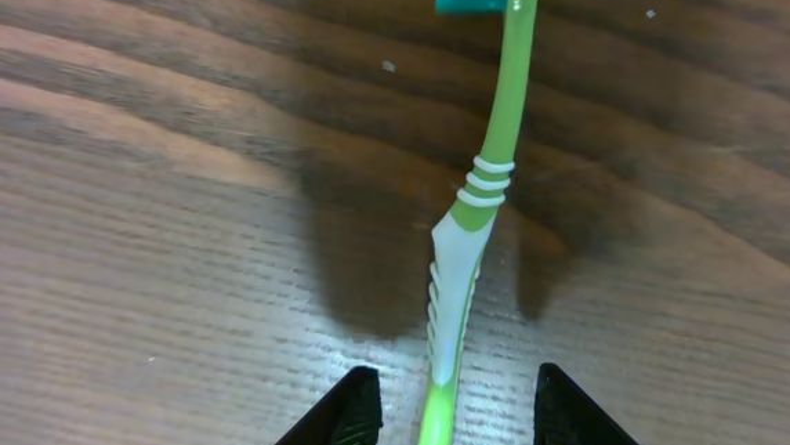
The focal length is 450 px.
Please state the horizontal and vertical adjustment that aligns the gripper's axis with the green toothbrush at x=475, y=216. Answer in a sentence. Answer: Shift it 7 mm to the right and 34 mm up.
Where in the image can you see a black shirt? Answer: I can't see the black shirt here.
